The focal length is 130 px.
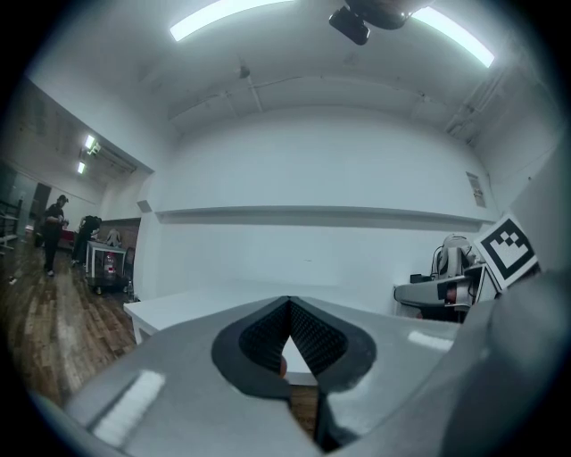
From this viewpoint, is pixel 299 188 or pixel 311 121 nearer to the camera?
pixel 299 188

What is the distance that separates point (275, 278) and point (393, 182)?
1.47 metres

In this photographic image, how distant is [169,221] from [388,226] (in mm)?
2711

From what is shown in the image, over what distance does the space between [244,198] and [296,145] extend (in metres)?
0.79

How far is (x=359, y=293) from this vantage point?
1072 mm

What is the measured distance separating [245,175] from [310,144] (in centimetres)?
75.9

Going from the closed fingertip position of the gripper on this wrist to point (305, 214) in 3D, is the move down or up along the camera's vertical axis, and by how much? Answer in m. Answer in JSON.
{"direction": "up", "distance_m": 0.195}

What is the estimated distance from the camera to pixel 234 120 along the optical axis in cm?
157.6

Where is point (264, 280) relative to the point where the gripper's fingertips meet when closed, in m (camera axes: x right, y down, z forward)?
(-0.221, 0.438, 1.117)

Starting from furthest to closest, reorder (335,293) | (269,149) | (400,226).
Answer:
(269,149) → (400,226) → (335,293)

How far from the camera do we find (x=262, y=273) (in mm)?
1243

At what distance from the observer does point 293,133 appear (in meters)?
1.35

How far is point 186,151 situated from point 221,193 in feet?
4.06

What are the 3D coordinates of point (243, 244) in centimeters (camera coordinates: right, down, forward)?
(-44.7, 15.2, 133.1)

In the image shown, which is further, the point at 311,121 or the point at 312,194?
the point at 311,121

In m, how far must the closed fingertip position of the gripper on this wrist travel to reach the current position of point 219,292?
0.80

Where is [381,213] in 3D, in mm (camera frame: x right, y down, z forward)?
(927, -152, 1161)

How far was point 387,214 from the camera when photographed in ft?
3.77

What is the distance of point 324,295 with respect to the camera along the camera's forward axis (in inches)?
31.81

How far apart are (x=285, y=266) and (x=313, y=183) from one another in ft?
2.67

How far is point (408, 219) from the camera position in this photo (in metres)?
1.10

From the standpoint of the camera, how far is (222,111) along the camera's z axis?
4.881 ft

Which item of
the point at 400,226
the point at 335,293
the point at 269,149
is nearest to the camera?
the point at 335,293

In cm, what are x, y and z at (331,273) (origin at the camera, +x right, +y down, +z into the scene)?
(40.1, 40.1, 115.0)

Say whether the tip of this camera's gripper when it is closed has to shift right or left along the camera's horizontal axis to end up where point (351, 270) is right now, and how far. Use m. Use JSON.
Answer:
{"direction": "right", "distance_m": 0.572}

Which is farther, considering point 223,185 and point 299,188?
point 223,185

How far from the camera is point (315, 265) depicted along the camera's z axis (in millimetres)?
1186
